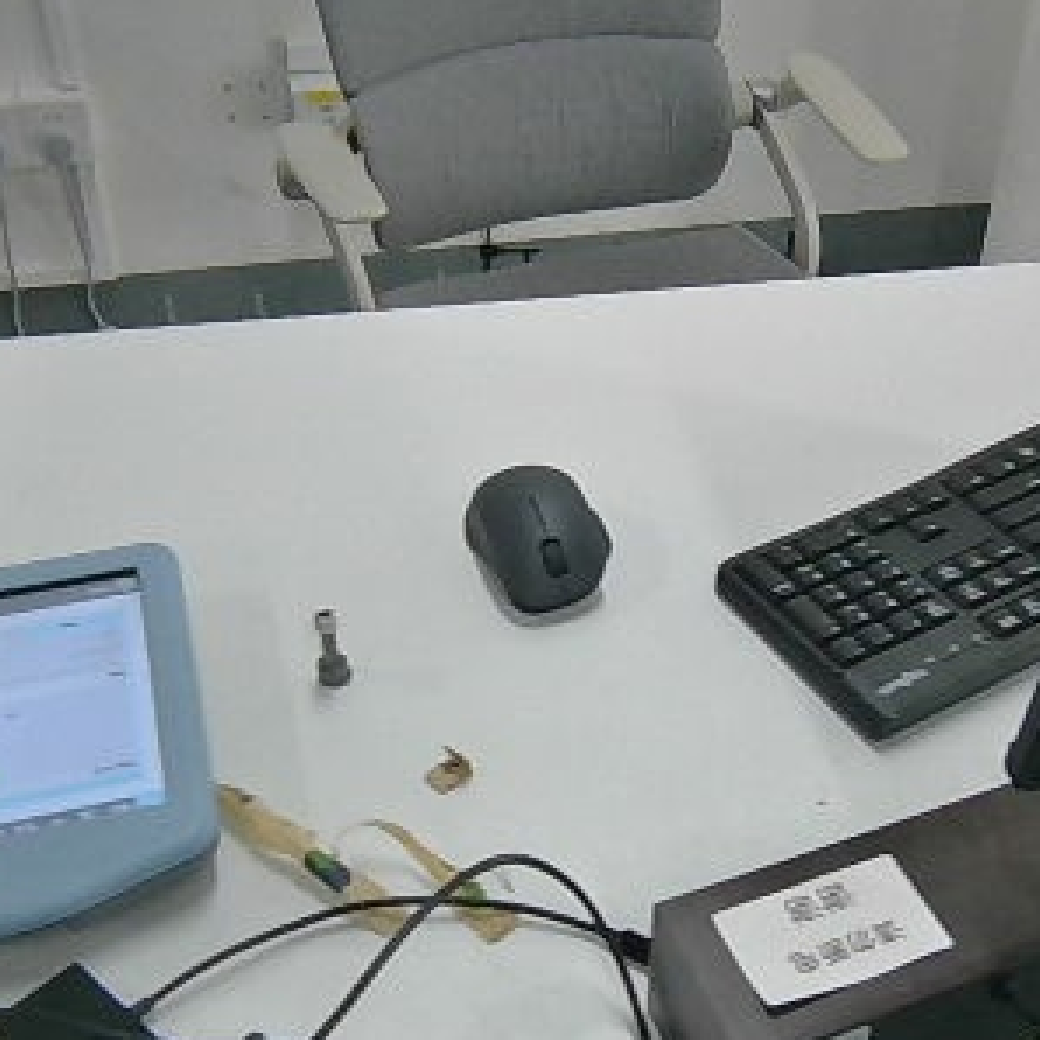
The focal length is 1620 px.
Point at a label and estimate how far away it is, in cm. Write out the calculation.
Pixel: (828, 936)
Endpoints: (740, 966), (921, 899)
Apparent size = √((921 - 740)² + (966 - 899)²) = 193 px
True size ≈ 7.8 cm
Distance = focal length × true size / apparent size = 1620 × 7.8 / 193 = 65.5 cm
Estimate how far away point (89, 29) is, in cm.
205.9
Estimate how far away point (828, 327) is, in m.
1.063
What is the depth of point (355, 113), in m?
1.602
